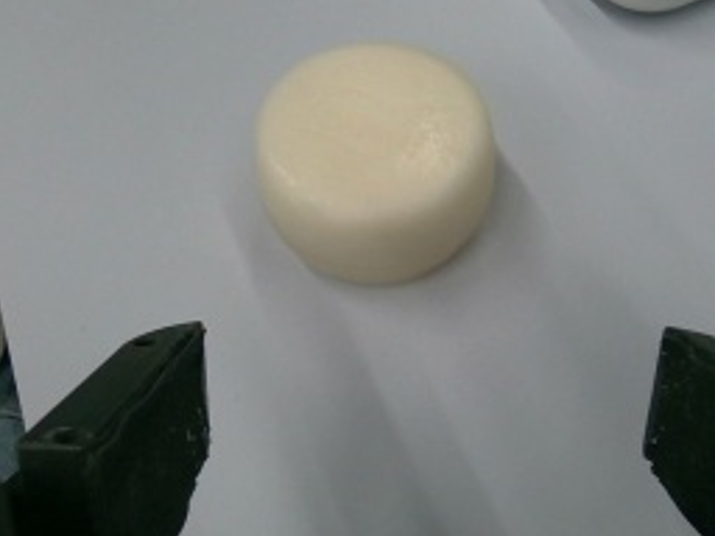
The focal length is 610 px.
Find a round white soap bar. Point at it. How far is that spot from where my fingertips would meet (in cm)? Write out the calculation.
Where the fingertips would meet: at (415, 347), depth ≈ 11.2 cm
Round white soap bar: at (375, 129), depth ≈ 15.3 cm
Forward = object depth − fingertip depth = 15.3 − 11.2 = 4.1 cm
Right of the fingertips ≈ -0.7 cm
Down from the fingertips ≈ -5.2 cm
Distance = √(forward² + right² + down²) = √(4.1² + (-0.7)² + (-5.2)²) = 6.7 cm
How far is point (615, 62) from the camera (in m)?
0.20
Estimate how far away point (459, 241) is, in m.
0.17
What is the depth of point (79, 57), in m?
0.22
